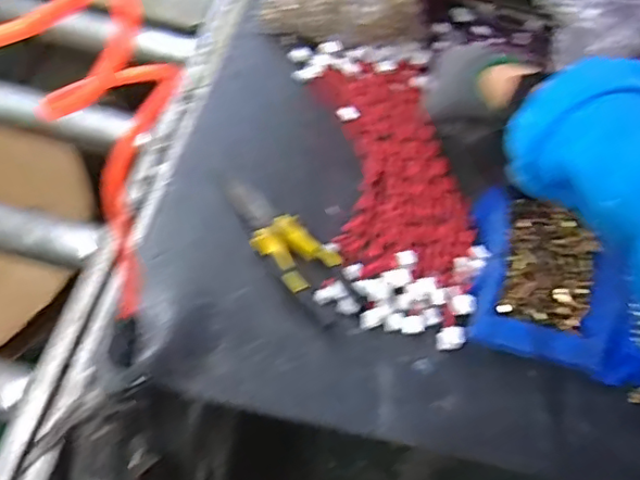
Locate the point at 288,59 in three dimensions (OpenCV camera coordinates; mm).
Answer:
(-37, -210, 724)

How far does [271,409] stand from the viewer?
1.661 ft

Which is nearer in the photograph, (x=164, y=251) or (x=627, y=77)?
(x=627, y=77)

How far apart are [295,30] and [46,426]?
500 mm

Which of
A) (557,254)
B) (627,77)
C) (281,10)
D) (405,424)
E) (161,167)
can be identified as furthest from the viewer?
(281,10)

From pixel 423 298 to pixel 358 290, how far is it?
0.060 metres

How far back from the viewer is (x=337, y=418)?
1.670 feet

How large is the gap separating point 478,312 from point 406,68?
0.321 m

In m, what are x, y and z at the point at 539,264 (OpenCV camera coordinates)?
(0.193, 0.022, 0.552)

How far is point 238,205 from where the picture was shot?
0.596 meters

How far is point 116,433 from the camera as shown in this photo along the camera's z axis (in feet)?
1.514

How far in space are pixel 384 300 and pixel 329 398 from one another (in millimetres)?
98

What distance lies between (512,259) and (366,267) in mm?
129

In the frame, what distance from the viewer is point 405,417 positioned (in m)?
0.515

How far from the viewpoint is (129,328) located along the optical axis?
43.1cm

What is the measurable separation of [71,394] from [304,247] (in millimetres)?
228

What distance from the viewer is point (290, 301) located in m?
0.543

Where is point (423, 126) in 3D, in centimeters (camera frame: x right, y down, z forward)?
(10.9, -12.0, 66.2)

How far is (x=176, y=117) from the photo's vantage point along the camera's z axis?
25.83 inches

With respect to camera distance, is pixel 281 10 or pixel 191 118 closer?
pixel 191 118

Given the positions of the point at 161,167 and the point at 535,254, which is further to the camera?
the point at 161,167

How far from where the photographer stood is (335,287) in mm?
561

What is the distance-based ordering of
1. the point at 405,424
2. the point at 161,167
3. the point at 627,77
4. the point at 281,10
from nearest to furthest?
the point at 627,77
the point at 405,424
the point at 161,167
the point at 281,10
